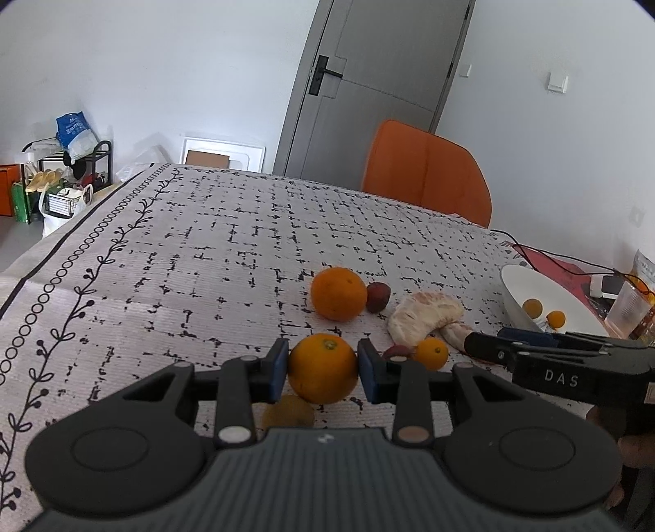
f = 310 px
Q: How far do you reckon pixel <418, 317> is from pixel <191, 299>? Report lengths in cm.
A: approximately 17.7 cm
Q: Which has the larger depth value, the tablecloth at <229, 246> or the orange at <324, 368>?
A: the tablecloth
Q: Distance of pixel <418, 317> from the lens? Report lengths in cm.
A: approximately 24.1 cm
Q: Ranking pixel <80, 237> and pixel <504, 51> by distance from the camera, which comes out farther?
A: pixel <504, 51>
